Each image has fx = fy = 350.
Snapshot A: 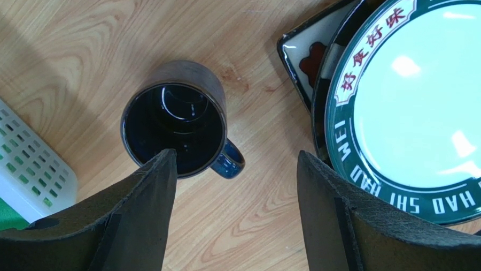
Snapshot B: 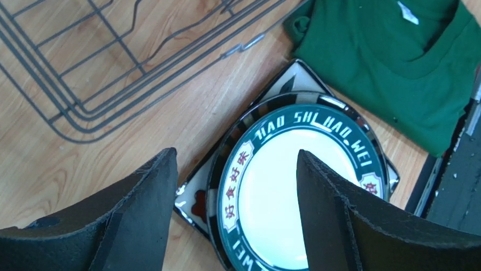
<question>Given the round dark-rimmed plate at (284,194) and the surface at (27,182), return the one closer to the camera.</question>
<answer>the surface at (27,182)</answer>
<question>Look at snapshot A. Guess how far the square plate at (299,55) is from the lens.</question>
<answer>10.1 in</answer>
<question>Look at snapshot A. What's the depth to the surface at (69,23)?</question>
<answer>10.0 in</answer>
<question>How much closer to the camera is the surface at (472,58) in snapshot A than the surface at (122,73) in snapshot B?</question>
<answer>3.0 in</answer>
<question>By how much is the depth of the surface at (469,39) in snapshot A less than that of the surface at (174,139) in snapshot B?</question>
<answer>4.0 in</answer>
